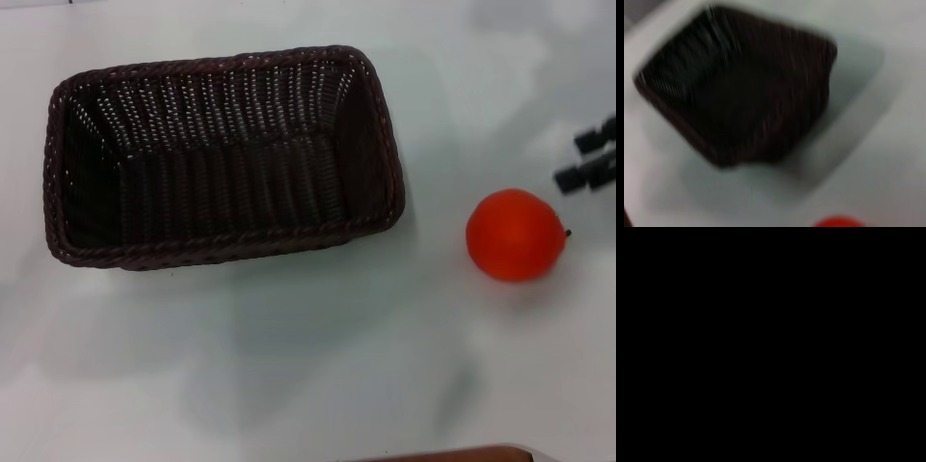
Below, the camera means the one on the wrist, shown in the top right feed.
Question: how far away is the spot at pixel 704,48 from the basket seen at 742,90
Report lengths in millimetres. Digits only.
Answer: 105

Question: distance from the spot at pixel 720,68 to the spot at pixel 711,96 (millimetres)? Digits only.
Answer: 59

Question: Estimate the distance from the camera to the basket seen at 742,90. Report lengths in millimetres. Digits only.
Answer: 462

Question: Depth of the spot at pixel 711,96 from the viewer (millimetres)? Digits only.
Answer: 477

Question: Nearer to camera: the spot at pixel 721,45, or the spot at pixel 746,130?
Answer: spot at pixel 746,130

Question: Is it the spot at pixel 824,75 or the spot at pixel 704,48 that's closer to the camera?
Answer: spot at pixel 824,75

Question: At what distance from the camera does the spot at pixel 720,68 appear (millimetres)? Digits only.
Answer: 505

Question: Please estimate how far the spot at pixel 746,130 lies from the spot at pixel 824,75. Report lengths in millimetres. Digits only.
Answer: 143

